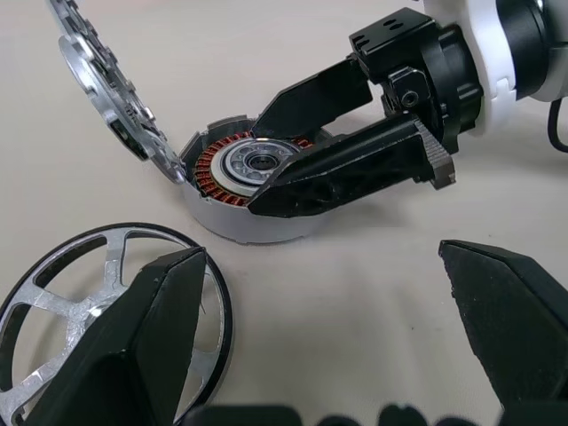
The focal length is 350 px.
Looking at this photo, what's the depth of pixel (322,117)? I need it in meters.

0.196 meters.

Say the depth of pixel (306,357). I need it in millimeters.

141 millimeters.

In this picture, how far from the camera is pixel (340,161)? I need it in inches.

5.2 inches.

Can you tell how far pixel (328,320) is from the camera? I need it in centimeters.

15.3 centimeters.

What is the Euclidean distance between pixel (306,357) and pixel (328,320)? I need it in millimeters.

19 millimeters.

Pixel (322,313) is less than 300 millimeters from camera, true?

Yes.

